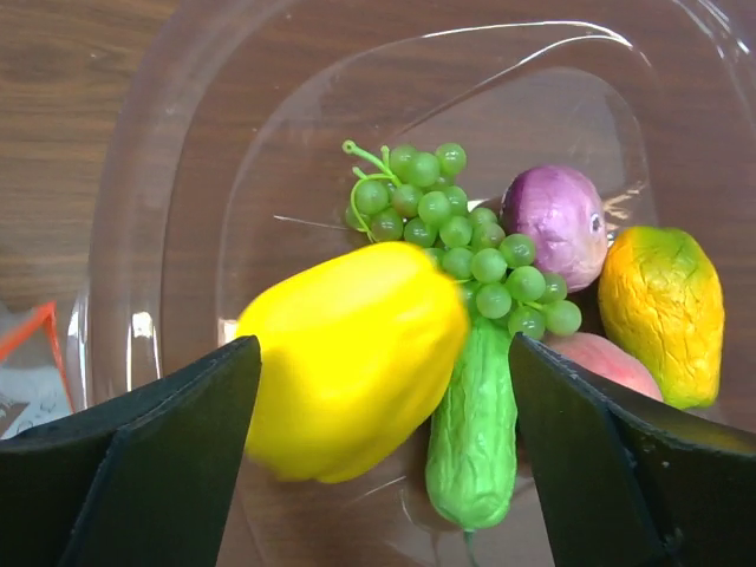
Which way should I slide the crop box to centre the purple onion, left or right? right
Going to the glossy yellow plastic pepper at pixel (x=360, y=333) after the purple onion, would the gripper head right or left? left
If the photo is rotated 90 degrees clockwise, which ends up farther right: the purple onion or the green cucumber? the purple onion
Scanning this photo from top to bottom, which of the glossy yellow plastic pepper at pixel (x=360, y=333) or the green cucumber do you reach last? the green cucumber
